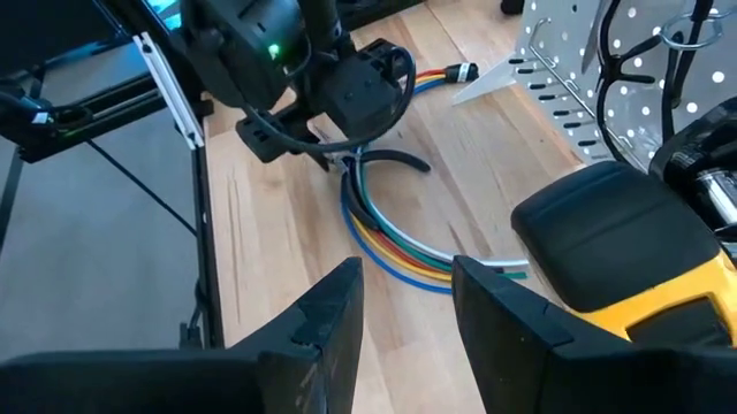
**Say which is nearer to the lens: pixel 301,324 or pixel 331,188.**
pixel 301,324

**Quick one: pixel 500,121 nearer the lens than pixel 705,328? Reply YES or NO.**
NO

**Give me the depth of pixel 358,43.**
52.6 centimetres

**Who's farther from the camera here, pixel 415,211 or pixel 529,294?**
pixel 415,211

